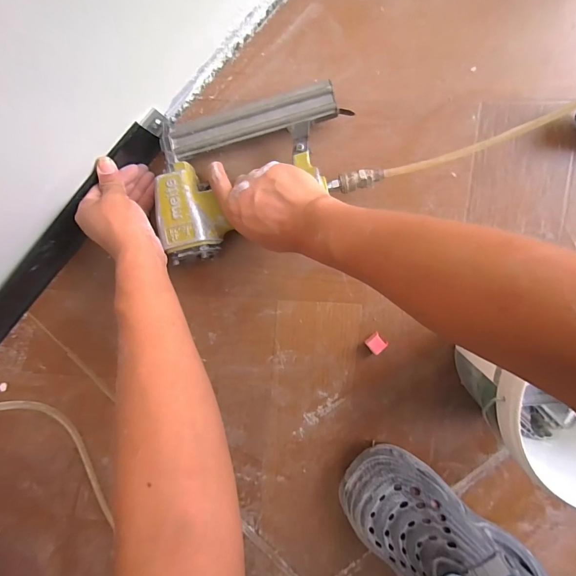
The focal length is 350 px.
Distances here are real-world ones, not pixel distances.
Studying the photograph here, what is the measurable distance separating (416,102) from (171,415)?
0.427m

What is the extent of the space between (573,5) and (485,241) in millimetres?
398

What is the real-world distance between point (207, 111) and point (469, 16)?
324 millimetres

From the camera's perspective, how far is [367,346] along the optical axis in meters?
0.460

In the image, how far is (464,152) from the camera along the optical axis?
369mm

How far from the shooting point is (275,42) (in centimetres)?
41.0

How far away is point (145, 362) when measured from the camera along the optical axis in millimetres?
300

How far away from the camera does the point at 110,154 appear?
388mm

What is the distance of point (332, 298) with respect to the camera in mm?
457

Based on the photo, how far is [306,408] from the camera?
0.488m

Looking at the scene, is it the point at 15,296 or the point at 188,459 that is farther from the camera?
the point at 15,296

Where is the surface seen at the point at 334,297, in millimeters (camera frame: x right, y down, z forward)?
(60, 12, 457)

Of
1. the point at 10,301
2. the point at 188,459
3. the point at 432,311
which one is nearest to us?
the point at 432,311

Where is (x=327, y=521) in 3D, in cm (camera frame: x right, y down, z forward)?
(5.4, 32.8, 51.4)

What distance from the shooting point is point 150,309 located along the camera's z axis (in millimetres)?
331

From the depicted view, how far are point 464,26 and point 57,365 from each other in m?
0.679

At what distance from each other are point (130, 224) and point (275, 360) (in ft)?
0.820

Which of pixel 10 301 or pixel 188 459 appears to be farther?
pixel 10 301

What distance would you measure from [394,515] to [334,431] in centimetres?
11.1

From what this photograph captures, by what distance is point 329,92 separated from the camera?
1.275ft

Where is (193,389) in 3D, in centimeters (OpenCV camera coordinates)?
(-8.3, 8.8, 30.6)

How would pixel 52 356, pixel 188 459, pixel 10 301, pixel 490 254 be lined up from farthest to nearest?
1. pixel 52 356
2. pixel 10 301
3. pixel 188 459
4. pixel 490 254

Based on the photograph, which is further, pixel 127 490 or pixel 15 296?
pixel 15 296
